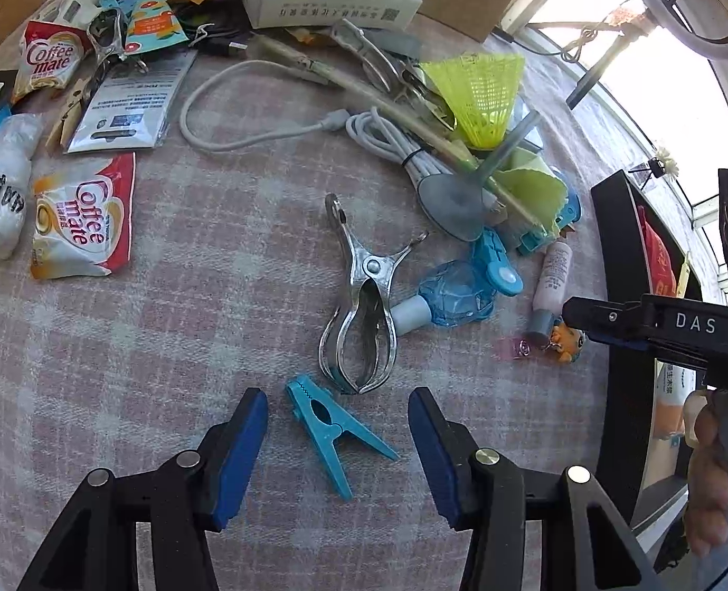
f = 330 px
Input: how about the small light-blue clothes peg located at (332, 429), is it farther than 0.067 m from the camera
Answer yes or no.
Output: Yes.
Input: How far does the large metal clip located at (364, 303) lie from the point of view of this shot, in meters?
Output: About 0.137 m from the camera.
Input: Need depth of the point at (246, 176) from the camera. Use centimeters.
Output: It's about 13.9 cm away.
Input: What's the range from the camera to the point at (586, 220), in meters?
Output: That's 0.231 m.
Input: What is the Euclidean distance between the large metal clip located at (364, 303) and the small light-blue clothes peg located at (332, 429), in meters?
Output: Roughly 0.054 m.
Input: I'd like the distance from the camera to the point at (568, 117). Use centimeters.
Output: It's 29.9 cm away.
